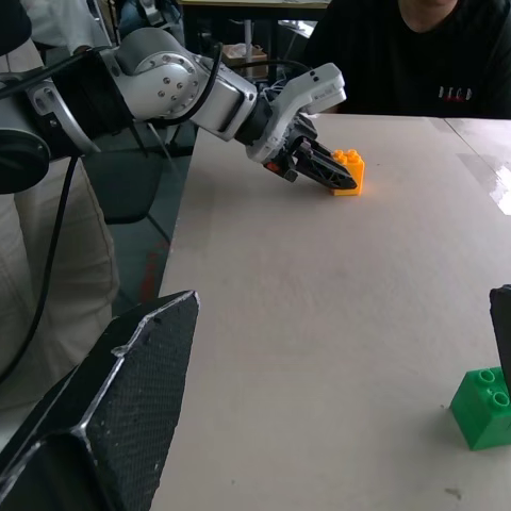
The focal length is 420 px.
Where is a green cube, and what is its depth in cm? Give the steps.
Pixel: (480, 405)
Opposite edges: (471, 372), (494, 446)
Size in the image = sqrt((494 - 471)^2 + (446 - 372)^2) = 77 px
Real size ≈ 4.7 cm
Depth = focal length * real size / size in the image = 420 * 4.7 / 77 = 25.6 cm
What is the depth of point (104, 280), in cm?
79.9
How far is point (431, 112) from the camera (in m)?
0.850
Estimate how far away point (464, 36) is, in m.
0.782
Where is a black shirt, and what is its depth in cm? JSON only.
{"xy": [457, 69], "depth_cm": 80.7}
